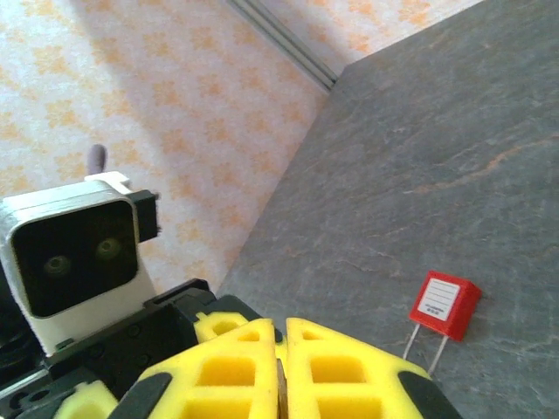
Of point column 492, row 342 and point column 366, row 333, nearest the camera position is point column 492, row 342.
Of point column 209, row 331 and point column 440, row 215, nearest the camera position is point column 209, row 331.
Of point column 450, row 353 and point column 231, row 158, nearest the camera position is point column 450, row 353.
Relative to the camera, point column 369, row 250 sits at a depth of 39 centimeters.
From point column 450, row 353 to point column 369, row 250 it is 15 centimeters.
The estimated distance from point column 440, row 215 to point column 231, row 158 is 50 centimeters.
